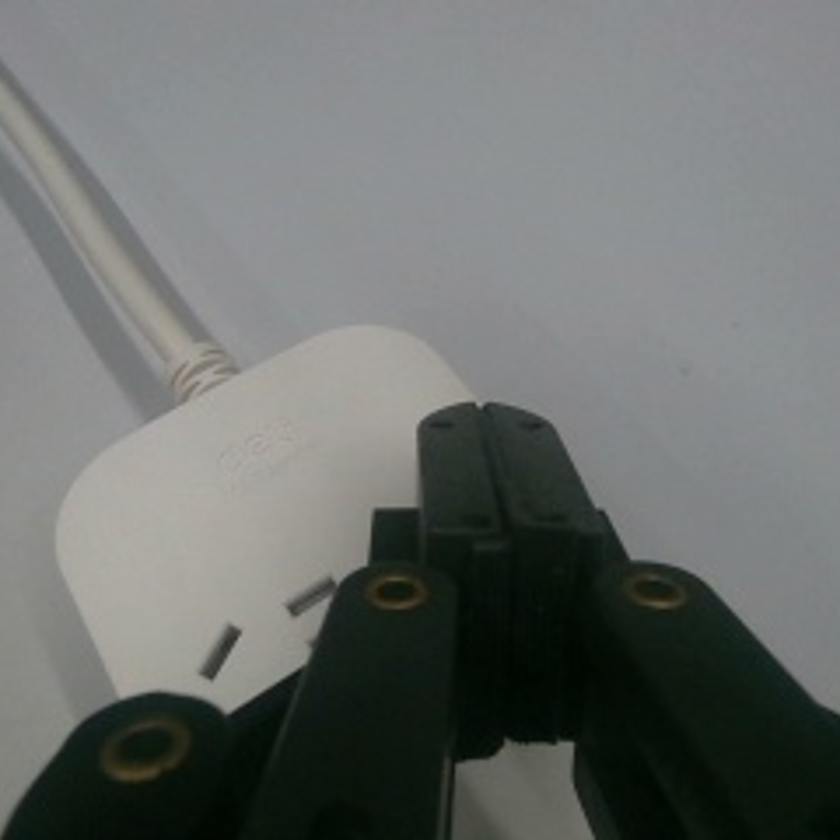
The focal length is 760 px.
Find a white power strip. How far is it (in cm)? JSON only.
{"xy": [215, 516], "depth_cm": 11.4}
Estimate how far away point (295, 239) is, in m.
0.185
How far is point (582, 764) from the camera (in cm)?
7.3
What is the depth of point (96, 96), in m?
0.213
